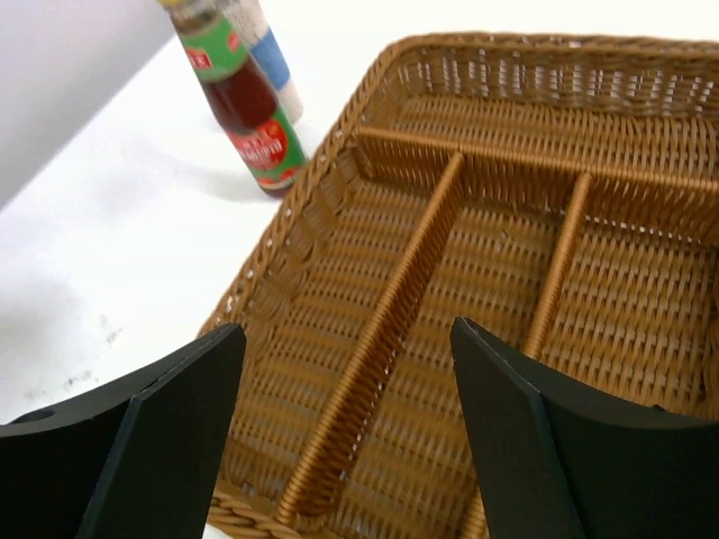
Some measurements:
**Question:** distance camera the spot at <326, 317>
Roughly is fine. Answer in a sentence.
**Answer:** That's 326 millimetres.

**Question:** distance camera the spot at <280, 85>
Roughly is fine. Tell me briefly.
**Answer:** Maybe 429 millimetres.

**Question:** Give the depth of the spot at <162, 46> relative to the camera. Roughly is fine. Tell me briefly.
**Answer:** About 696 millimetres from the camera.

